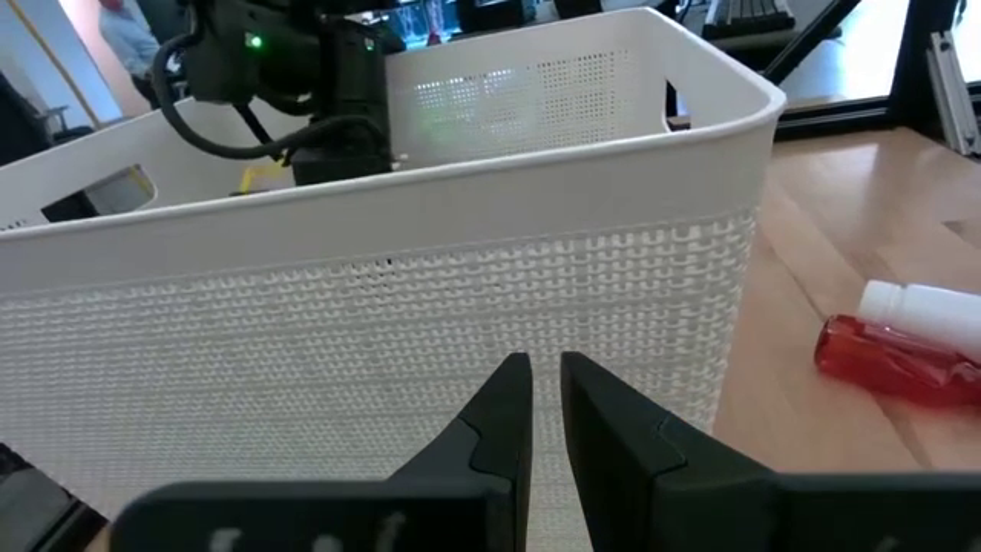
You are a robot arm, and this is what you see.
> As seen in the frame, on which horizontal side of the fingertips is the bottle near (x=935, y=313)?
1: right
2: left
1: right
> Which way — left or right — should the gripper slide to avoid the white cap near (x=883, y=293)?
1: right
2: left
2: left
